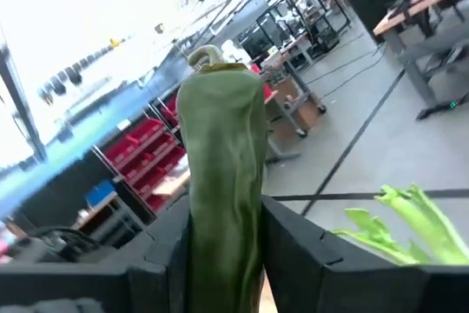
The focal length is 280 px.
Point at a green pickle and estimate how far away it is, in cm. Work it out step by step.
Location: (222, 165)
Edges: (190, 181), (262, 176)
Span in the image = sqrt((262 - 190)^2 + (181 - 176)^2) = 72 px
Physical span: about 2.5 cm
Distance = focal length * physical span / span in the image = 280 * 2.5 / 72 = 9.7 cm
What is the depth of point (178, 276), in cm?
7.1
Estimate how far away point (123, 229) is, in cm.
413.7
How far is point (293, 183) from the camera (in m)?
2.812
